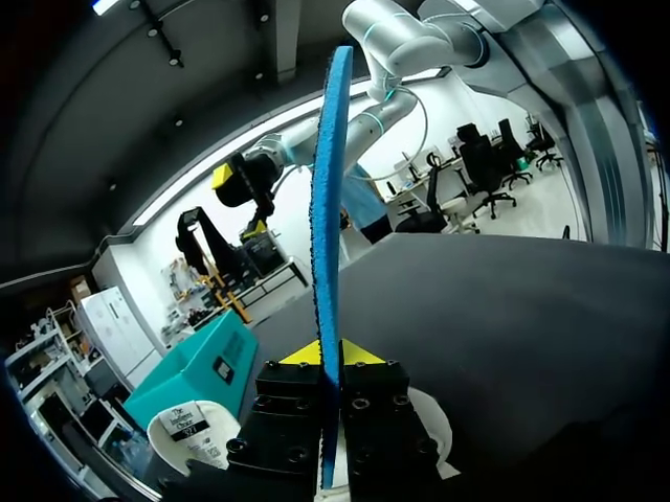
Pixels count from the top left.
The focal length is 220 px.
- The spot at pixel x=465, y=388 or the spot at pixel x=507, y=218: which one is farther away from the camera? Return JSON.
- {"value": "spot at pixel x=507, y=218"}
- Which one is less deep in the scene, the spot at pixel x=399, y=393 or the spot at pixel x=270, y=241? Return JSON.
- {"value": "spot at pixel x=399, y=393"}
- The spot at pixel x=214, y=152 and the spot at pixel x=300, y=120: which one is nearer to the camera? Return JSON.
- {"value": "spot at pixel x=214, y=152"}
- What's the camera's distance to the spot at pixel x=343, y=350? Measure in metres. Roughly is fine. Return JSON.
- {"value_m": 0.1}
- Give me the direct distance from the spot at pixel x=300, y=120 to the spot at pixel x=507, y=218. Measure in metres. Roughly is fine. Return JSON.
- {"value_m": 3.2}
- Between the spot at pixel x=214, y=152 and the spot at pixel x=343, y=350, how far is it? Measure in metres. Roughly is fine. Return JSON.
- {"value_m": 3.2}
